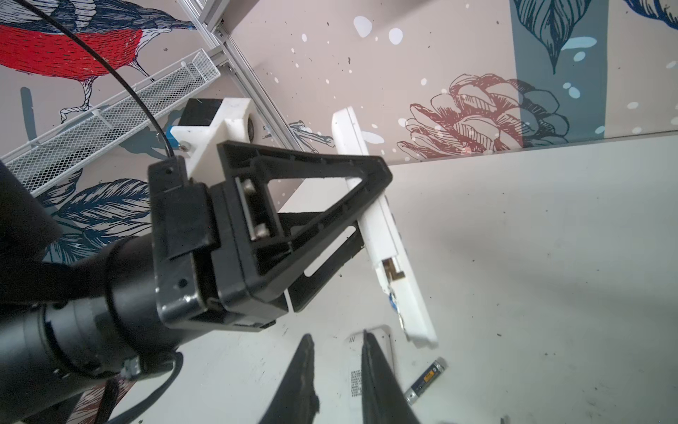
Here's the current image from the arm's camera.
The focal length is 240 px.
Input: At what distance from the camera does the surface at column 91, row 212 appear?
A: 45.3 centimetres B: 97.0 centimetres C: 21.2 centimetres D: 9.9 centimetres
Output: A: 45.3 centimetres
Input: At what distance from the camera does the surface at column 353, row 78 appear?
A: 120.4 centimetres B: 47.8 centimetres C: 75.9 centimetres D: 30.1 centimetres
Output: B: 47.8 centimetres
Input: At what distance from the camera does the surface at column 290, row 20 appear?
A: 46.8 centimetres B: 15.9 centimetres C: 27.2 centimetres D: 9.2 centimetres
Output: A: 46.8 centimetres
